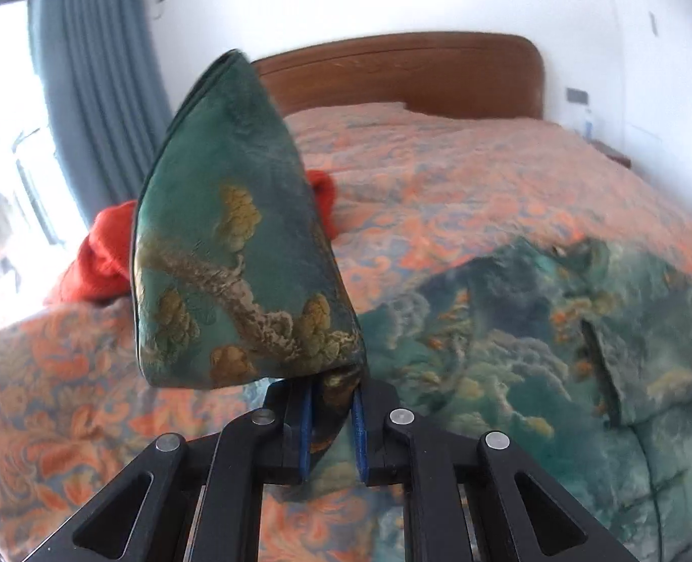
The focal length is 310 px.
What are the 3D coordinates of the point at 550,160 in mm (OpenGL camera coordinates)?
(667, 383, -792)

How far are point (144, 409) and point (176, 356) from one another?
32.4 cm

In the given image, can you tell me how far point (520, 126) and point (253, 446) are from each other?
5.218ft

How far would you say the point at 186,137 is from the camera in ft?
0.241

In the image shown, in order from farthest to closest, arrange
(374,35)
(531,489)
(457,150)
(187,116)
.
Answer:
(374,35)
(457,150)
(187,116)
(531,489)

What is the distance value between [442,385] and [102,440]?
37.8cm

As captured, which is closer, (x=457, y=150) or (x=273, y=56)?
(x=457, y=150)

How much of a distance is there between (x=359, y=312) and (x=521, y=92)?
1.710 metres

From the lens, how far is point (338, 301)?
9.0 cm

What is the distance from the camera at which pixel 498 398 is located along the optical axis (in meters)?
0.246

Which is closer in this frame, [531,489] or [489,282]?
[531,489]

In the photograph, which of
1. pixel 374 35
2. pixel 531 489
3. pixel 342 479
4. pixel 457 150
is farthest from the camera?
pixel 374 35

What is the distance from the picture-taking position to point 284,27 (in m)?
1.341

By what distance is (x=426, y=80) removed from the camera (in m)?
1.364

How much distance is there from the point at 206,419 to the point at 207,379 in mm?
267

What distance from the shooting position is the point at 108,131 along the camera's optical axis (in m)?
1.248

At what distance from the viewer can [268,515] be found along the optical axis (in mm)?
206

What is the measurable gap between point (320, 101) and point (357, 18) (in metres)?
0.572

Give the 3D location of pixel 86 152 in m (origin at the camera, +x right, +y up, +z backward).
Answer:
(-1.346, 0.674, -1.096)

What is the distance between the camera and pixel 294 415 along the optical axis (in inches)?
3.04

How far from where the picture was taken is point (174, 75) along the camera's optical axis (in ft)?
5.090

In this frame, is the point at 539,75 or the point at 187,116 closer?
the point at 187,116

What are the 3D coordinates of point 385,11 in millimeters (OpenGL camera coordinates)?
(248, 1487, -1230)
